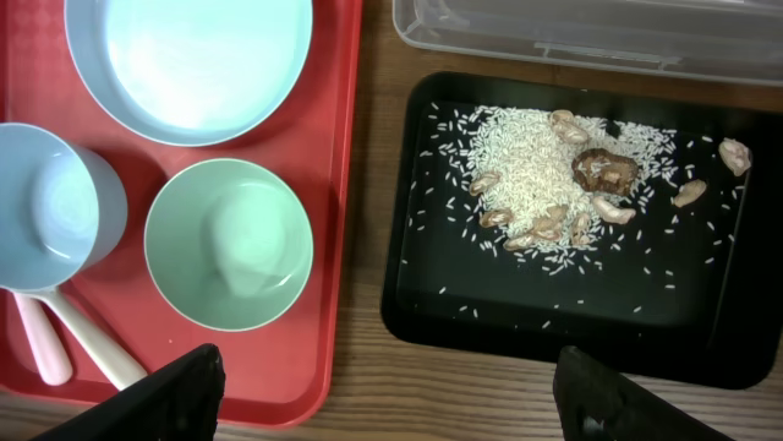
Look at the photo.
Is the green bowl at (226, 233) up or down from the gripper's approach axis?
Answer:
Down.
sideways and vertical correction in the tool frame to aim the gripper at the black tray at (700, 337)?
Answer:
Right: 23.9 centimeters / down: 13.6 centimeters.
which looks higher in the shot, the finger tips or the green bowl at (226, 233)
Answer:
The green bowl at (226, 233).
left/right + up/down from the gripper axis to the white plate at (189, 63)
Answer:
Left: 15.5 centimeters / up: 5.5 centimeters.
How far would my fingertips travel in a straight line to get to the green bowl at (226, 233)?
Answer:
25.5 centimeters.
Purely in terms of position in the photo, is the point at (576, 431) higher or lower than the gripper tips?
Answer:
Lower.
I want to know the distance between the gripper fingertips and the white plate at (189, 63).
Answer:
30.3 centimeters.
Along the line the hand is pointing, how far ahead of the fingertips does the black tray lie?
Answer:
16.7 centimeters.
